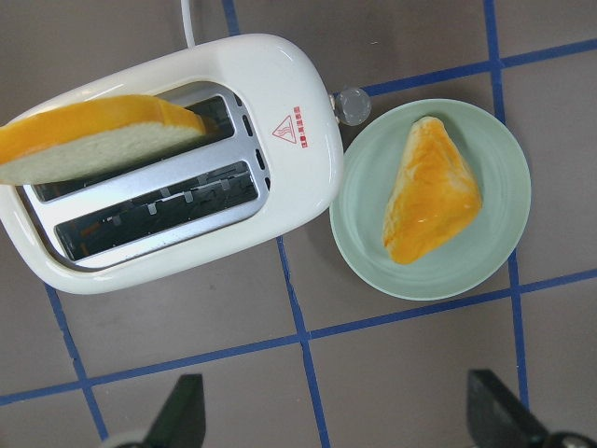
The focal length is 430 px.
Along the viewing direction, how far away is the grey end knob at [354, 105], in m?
0.286 m
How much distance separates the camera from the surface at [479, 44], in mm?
411 mm
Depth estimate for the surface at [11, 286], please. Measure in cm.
44.6 cm
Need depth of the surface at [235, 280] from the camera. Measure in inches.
17.8 in
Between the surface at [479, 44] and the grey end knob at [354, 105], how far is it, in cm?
20.5 cm
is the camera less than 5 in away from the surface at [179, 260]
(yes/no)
No
